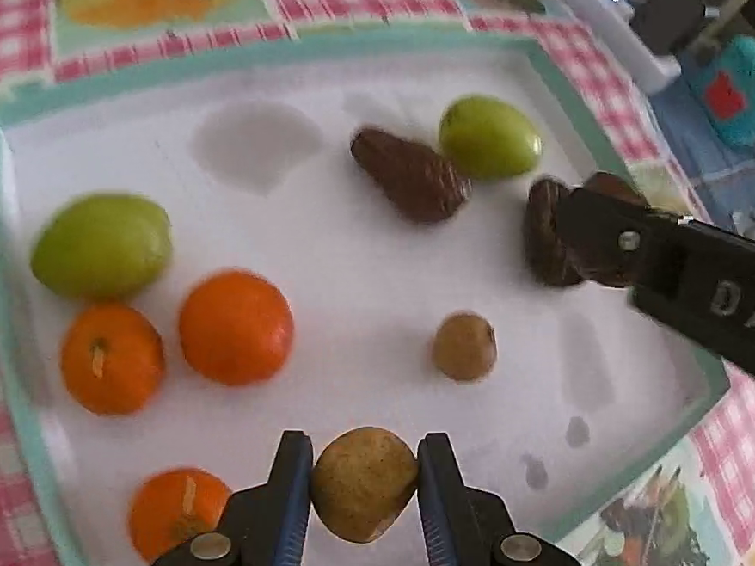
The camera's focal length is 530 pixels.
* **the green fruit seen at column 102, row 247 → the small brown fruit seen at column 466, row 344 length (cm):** 13.3
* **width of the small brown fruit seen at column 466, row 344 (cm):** 2.4
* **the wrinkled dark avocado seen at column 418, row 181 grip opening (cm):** 2.8
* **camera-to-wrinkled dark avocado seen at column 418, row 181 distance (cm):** 21.1
